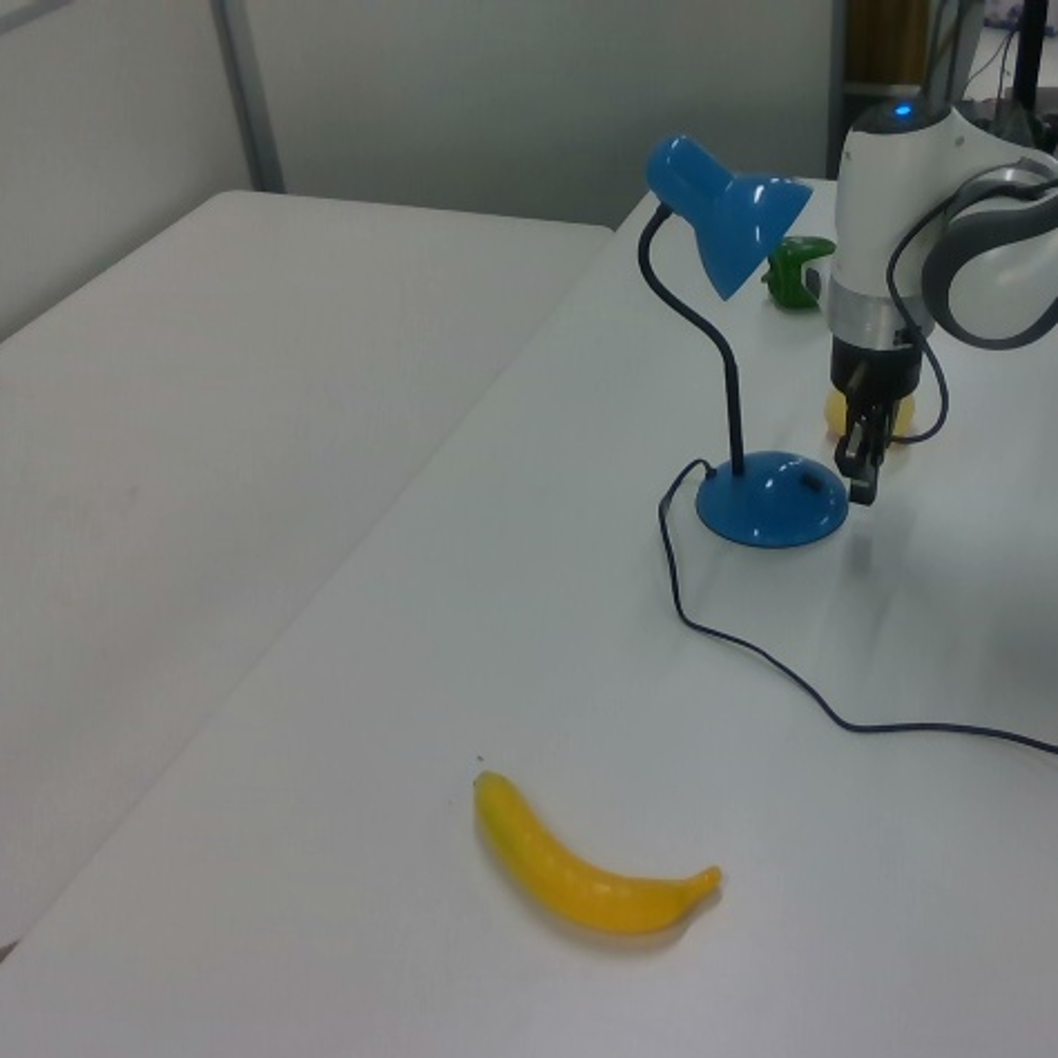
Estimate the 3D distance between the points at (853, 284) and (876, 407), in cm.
11.9
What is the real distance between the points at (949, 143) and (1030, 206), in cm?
9.5
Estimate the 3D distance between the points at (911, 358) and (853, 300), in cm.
7.6
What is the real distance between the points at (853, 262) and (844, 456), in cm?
16.5
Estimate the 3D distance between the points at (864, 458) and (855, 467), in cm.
1.6
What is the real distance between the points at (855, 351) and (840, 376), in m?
0.029
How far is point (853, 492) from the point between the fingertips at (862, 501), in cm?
2.4
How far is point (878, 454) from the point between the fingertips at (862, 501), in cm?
6.9
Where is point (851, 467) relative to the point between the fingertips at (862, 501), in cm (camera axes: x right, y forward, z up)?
-2.1, -7.8, 2.6
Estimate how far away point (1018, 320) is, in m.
0.927
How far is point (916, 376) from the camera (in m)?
1.108
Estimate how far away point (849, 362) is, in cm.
109.3
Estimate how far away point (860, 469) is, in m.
1.129
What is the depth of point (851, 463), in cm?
112.0
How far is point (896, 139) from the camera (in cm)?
96.5
